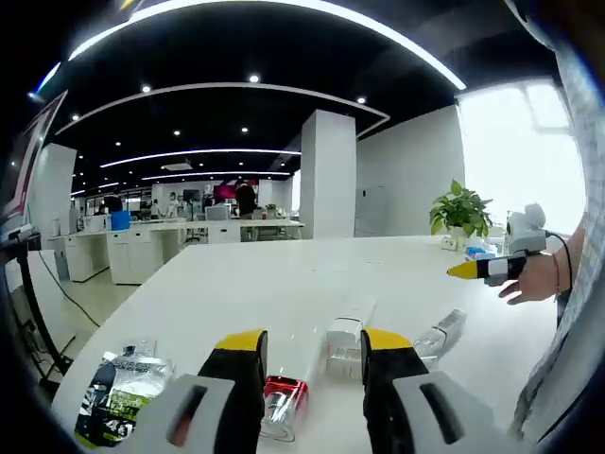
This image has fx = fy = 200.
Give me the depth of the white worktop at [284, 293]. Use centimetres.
41.3
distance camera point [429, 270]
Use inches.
21.8
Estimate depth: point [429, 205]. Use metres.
2.218
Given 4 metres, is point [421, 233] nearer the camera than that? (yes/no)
yes
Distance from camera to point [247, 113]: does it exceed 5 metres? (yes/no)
no
